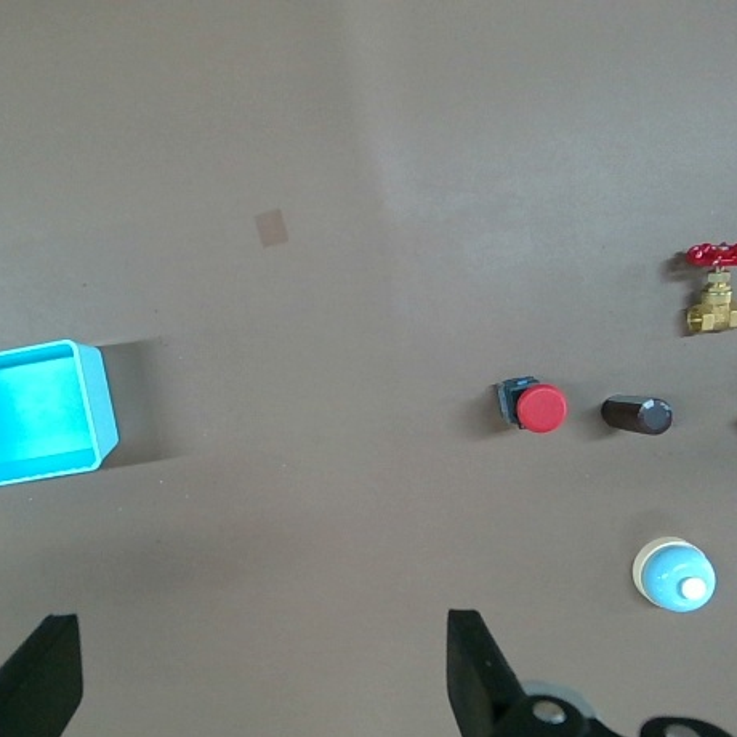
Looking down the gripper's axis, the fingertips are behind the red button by 0.320 metres.
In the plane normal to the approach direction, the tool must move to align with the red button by 0.193 metres right and 0.022 metres up.
